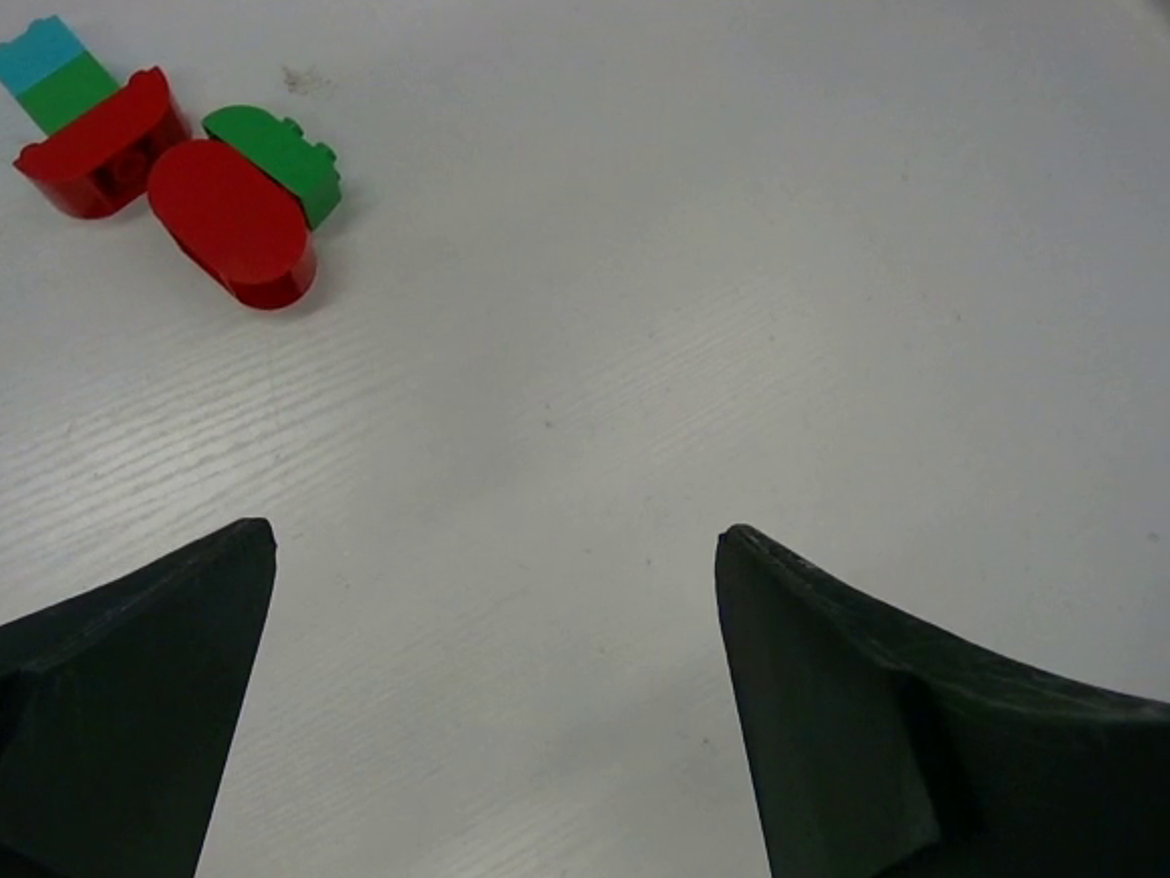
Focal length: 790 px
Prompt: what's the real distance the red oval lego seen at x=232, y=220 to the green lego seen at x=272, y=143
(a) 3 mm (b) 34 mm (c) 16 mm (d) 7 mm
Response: b

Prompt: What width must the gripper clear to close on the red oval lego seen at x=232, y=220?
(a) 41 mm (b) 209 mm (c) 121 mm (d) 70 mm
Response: a

